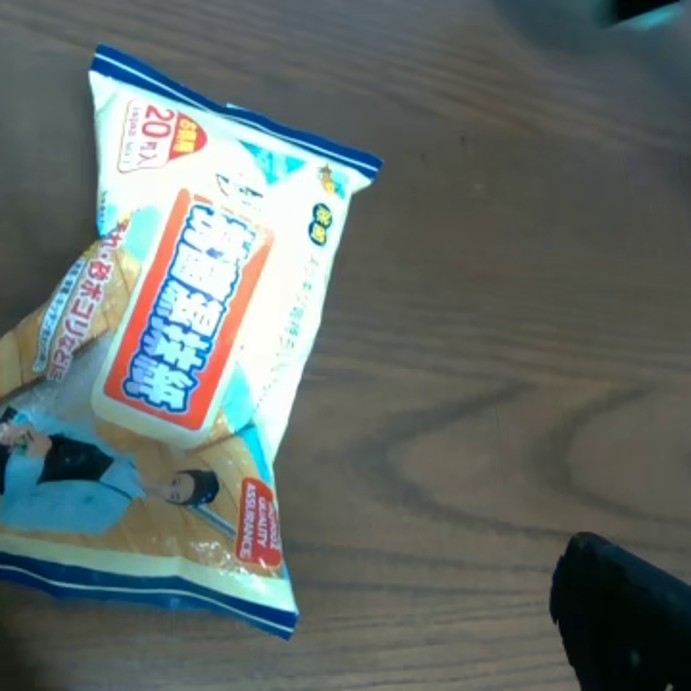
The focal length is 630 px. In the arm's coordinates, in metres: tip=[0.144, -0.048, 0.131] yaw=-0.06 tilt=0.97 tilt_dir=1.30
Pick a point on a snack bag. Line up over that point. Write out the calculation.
Snack bag: at (93, 480)
Spot straight below the gripper: (132, 622)
Error right in the picture ≈ -0.020 m
Error up in the picture ≈ 0.040 m
Picture right, in the arm's axes = (cos(yaw), sin(yaw)) = (cos(-0.06), sin(-0.06)) = (0.998, -0.060)
Picture up, in the arm's axes = (-sin(yaw), cos(yaw)) = (0.060, 0.998)
Move = error right × picture right + error up × picture up = -0.020 × (0.998, -0.060) + 0.040 × (0.060, 0.998) = (-0.018, 0.041) m
Goal = tip + move = (0.144, -0.048) + (-0.018, 0.041) = (0.126, -0.007) m
Distance to move = √((-0.018)² + 0.041²) = 0.045 m
Lined up already (within 0.02 m)? 0.045 ≥ 0.02, so no
